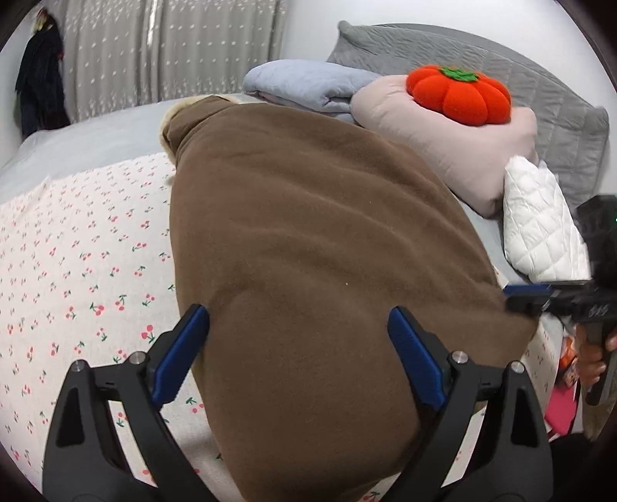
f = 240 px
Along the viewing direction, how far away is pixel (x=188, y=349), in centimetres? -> ~8.1cm
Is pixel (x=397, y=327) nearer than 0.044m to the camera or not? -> no
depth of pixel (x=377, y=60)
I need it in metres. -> ~0.985m
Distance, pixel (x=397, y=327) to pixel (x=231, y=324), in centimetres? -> ~7.3cm
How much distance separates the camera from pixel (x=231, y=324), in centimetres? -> ~9.7cm
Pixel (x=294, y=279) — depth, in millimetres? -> ~106mm
